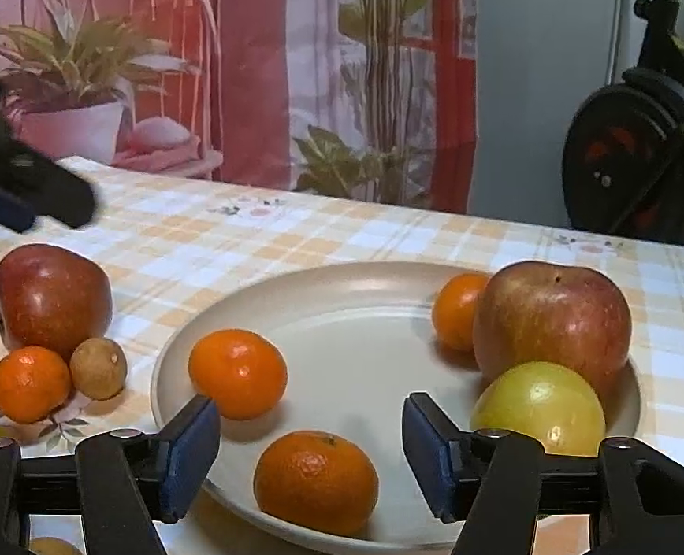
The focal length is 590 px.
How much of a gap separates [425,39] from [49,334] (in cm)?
87.2

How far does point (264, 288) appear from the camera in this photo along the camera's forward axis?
293 mm

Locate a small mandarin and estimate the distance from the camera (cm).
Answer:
(30, 384), 21.3 cm

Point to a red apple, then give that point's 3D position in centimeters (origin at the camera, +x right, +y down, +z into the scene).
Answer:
(552, 327), at (7.6, 1.8, 20.1)

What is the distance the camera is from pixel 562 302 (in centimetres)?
20.5

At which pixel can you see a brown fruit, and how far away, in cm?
(98, 367), 23.5 cm

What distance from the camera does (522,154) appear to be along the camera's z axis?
151.6cm

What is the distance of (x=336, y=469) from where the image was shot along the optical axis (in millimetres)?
164

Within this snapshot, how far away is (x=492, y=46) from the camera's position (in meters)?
1.407

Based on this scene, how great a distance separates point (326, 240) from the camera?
423 millimetres

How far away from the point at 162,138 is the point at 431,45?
0.487m

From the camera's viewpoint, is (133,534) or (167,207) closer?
(133,534)

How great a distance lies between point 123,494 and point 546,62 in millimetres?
1597

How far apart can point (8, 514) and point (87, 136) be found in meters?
0.752

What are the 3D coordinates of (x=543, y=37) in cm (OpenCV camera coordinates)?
(54.0, -63.2, 140.7)

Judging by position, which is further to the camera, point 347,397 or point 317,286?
point 317,286

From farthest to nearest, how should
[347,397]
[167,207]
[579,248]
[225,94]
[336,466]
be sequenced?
[225,94], [167,207], [579,248], [347,397], [336,466]

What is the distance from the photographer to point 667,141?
107.1cm

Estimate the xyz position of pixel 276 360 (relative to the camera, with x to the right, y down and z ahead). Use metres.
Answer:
(-0.025, 0.032, 0.224)

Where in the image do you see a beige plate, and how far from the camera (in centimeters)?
(360, 316), 30.2 centimeters

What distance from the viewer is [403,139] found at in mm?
993

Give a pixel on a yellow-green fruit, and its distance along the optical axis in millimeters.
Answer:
(537, 412), 170 millimeters
